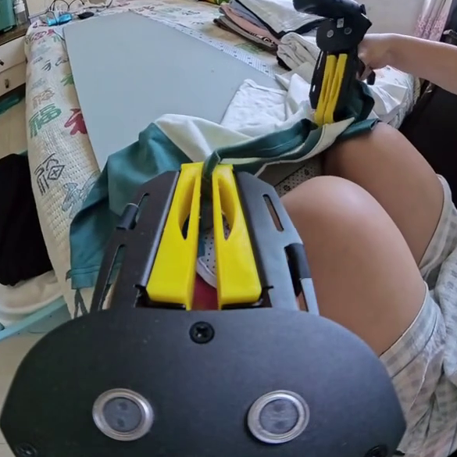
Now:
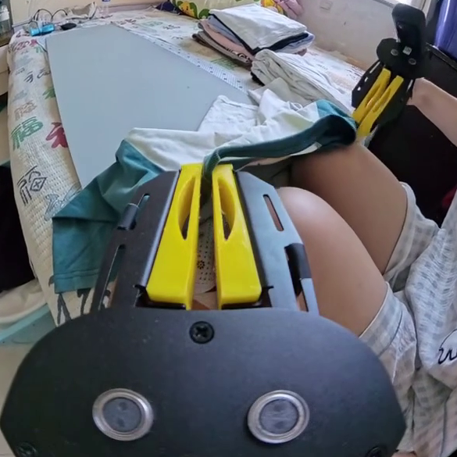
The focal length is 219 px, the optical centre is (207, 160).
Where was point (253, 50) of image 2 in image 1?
[278, 33]
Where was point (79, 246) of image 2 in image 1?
[99, 238]
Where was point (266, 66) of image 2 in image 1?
[293, 50]
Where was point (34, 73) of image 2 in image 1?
[52, 61]
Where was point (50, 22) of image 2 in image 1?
[67, 11]
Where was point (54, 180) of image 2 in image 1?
[72, 167]
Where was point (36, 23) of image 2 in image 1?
[52, 13]
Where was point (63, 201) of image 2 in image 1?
[82, 190]
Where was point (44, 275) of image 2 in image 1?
[60, 268]
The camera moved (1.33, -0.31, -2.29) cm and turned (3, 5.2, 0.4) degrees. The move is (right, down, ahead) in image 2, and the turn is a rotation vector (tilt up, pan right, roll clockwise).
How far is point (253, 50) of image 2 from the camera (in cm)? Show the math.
Match in image 1: (278, 33)
Lens distortion: too large to triangulate
Depth ≈ 73.0 cm
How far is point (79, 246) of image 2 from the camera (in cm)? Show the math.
Match in image 1: (99, 238)
Lens distortion: too large to triangulate
Depth ≈ 24.0 cm
